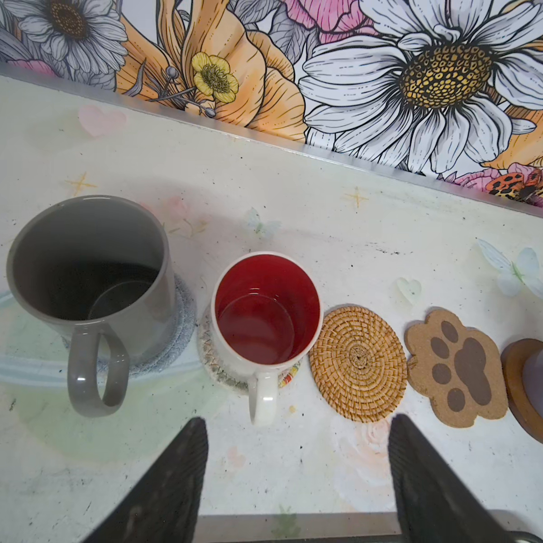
Looking down the gripper's axis, the fingertips are behind the rattan coaster at (357, 363) by 17.3 cm.
With the gripper as reference, the rattan coaster at (357, 363) sits to the right.
The approach-axis offset between the TCP and the red-lined mug at (267, 315) is 18.8 cm.
With respect to the gripper tips, the lateral displacement of the red-lined mug at (267, 315) is 3.0 cm left.
